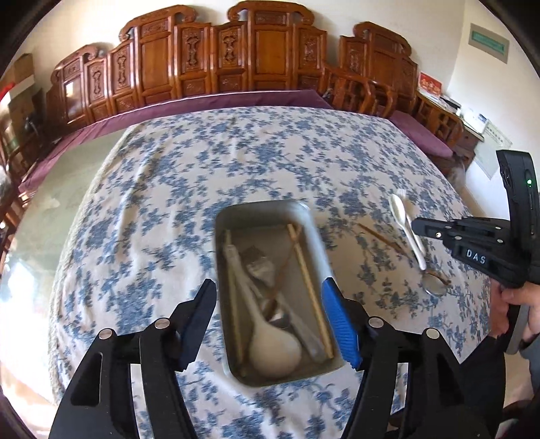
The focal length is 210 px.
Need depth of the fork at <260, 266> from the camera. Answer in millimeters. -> 249
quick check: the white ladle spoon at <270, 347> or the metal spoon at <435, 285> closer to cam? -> white ladle spoon
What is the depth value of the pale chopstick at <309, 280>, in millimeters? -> 256
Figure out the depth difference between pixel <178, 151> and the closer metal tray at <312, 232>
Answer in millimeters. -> 164
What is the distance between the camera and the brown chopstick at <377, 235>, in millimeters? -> 310
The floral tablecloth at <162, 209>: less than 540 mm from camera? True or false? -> True.
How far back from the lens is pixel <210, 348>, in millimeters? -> 200
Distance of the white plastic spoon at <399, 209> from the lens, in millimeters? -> 340
